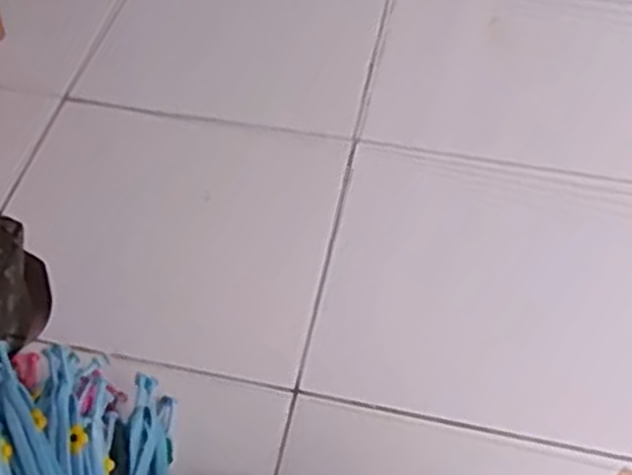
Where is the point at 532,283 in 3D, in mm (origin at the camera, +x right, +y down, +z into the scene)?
(234, 54, 996)

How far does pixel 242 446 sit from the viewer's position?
0.820 m

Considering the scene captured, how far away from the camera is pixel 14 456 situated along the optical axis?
0.661 m

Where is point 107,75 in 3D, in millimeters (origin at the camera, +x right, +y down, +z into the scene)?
(-284, -217, 1182)

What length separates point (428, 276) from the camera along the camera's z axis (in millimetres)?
994

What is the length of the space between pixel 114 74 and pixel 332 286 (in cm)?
45.3

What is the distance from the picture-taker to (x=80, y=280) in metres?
0.923

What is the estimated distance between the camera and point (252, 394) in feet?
2.850

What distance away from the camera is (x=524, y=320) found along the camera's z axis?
0.960m

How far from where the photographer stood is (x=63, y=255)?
3.078 ft

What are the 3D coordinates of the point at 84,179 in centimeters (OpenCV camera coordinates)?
(-28.1, -7.0, 104.1)

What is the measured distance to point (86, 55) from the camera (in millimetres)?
1218

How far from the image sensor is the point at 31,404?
68.8 cm
